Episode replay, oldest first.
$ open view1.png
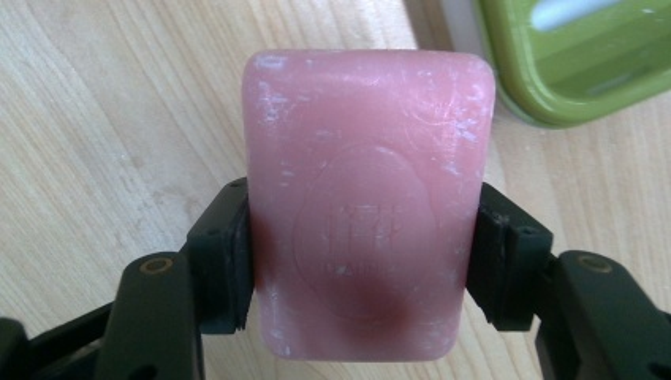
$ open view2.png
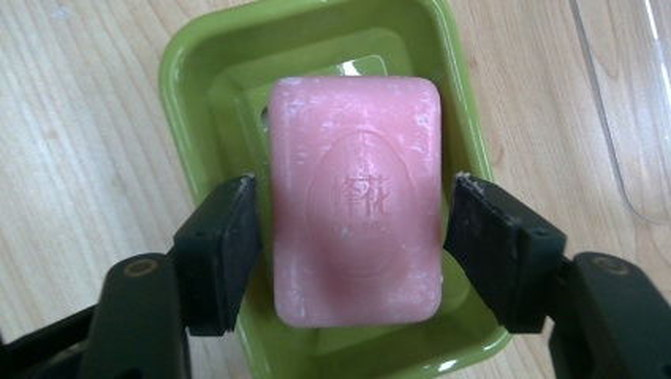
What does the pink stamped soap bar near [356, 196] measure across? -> I'd say 41mm.
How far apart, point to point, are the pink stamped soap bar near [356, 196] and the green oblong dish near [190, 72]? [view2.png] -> Close to 63mm.
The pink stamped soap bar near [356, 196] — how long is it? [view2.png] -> I'd say 61mm.
